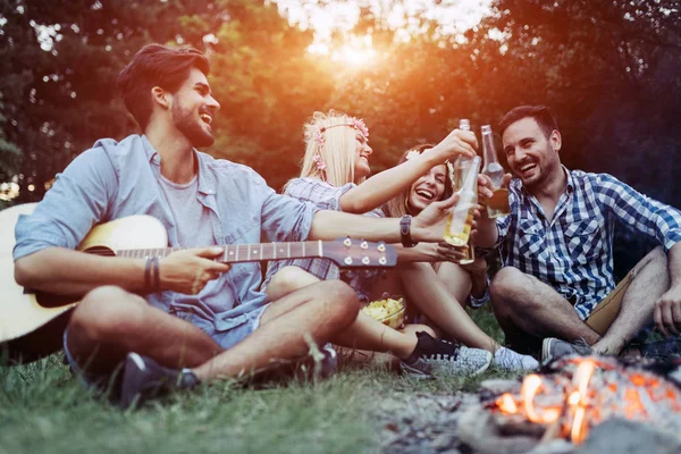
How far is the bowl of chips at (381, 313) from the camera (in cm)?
360.6
